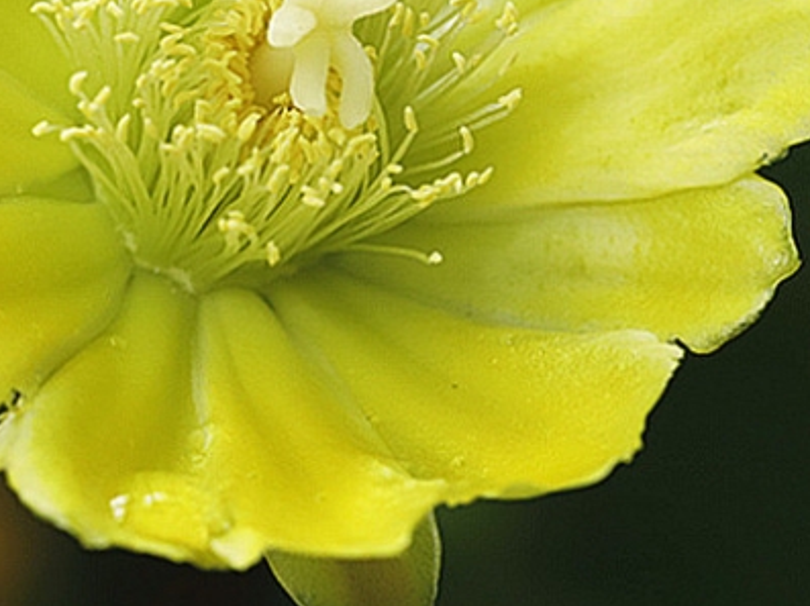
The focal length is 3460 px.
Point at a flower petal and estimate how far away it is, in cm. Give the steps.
Location: (205, 439)
Edges: (21, 402), (437, 488)
Size in the image = sqrt((437 - 21)^2 + (488 - 402)^2) = 425 px
Actual size: about 2.3 cm
Depth = focal length * actual size / size in the image = 3460 * 2.3 / 425 = 18.7 cm
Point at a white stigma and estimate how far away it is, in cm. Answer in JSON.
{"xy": [329, 31], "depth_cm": 20.0}
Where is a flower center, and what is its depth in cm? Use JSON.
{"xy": [266, 23], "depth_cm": 20.8}
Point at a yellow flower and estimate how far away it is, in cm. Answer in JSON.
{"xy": [266, 37], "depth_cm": 20.6}
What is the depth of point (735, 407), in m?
0.28
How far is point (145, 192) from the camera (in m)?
0.20
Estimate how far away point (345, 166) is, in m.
0.21
